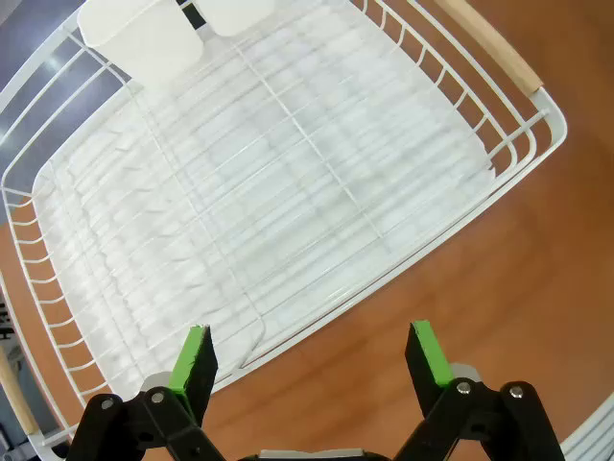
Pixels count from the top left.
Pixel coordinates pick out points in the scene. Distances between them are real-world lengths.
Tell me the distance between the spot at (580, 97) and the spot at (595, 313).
That's roughly 230 mm.
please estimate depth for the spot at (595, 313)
The depth is 251 mm.
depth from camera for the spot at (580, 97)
Close to 274 mm.
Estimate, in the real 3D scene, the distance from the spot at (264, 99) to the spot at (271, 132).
Approximately 36 mm.
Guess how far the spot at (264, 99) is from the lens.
313 mm from the camera.
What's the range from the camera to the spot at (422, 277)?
279 mm from the camera.
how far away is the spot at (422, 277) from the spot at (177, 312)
Roughly 222 mm in a straight line.
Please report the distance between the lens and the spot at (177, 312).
Estimated at 303 mm.
